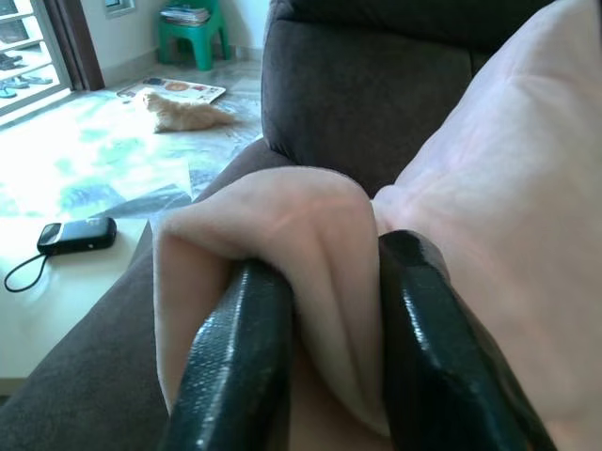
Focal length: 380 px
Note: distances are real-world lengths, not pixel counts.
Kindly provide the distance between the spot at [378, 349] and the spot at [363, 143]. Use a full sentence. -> The spot at [378, 349] and the spot at [363, 143] are 43.8 cm apart.
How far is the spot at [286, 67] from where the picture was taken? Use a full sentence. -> The depth at the spot at [286, 67] is 50.3 cm.
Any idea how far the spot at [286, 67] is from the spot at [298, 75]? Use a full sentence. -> The straight-line distance between the spot at [286, 67] and the spot at [298, 75] is 2.4 cm.
